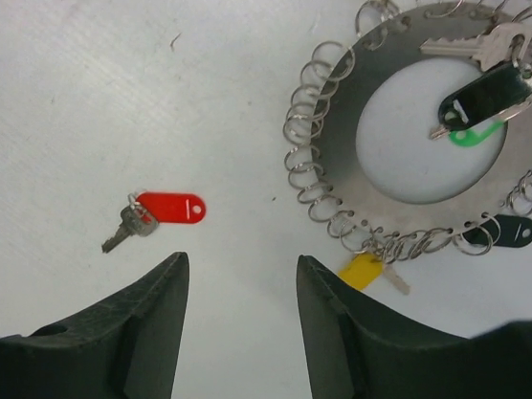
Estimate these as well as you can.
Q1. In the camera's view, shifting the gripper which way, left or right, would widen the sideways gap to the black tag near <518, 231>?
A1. left

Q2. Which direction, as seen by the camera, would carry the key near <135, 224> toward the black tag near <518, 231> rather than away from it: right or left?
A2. right

